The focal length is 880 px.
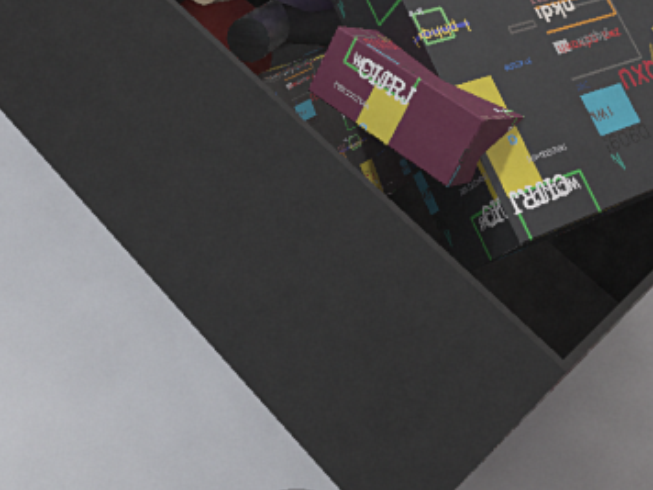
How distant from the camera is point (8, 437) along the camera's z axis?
437mm

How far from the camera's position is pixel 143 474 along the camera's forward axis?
1.479ft

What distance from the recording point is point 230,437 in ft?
1.583

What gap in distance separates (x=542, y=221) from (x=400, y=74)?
0.097 metres

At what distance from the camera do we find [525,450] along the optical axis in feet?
1.810

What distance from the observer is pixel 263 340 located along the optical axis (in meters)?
0.482

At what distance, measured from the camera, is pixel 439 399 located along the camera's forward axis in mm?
411

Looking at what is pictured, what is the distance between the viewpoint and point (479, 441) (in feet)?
1.328

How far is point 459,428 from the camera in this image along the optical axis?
41.0 cm

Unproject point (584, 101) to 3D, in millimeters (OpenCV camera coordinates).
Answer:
(132, -74, 454)

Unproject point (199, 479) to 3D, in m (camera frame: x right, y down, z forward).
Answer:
(-0.065, 0.120, 0.460)

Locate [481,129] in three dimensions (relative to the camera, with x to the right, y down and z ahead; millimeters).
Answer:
(70, -52, 398)

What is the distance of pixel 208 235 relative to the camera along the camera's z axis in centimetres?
48.0
